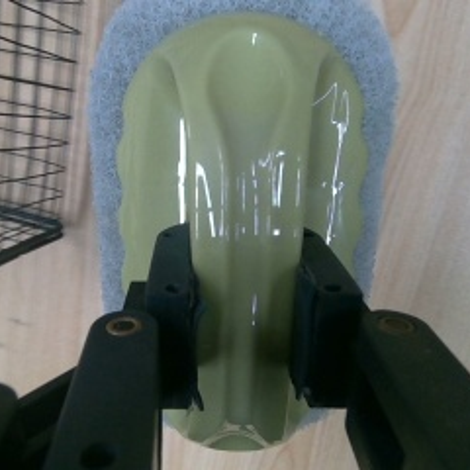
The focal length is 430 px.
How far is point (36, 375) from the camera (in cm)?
26.9
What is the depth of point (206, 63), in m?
0.08
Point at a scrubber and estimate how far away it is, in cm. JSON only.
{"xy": [245, 87], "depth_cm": 7.7}
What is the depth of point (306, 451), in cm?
23.5
